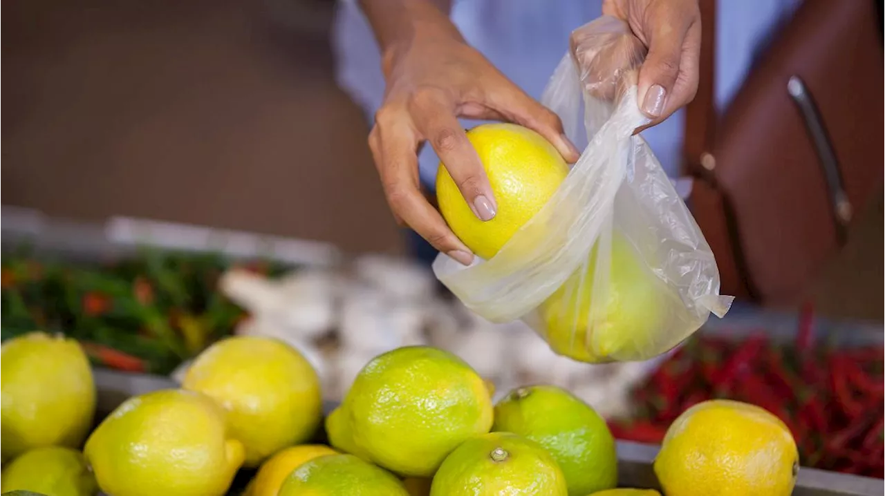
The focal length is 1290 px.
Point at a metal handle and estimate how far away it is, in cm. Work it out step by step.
Position in the image: (824, 155)
Opposite edges: (796, 75), (843, 242)
Apparent size = √((843 - 796)² + (242 - 75)²) = 173 px
Physical size ≈ 11.4 cm
Depth = focal length × physical size / apparent size = 1290 × 11.4 / 173 = 85.0 cm
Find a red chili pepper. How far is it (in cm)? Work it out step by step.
Position in the image: (115, 358)
Opposite edges: (82, 346), (146, 369)
Apparent size = √((146 - 82)² + (369 - 346)²) = 68 px
Physical size ≈ 4.8 cm
Depth = focal length × physical size / apparent size = 1290 × 4.8 / 68 = 91.1 cm
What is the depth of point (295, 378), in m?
0.596
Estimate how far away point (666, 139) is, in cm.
87.3
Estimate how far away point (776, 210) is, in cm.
83.4
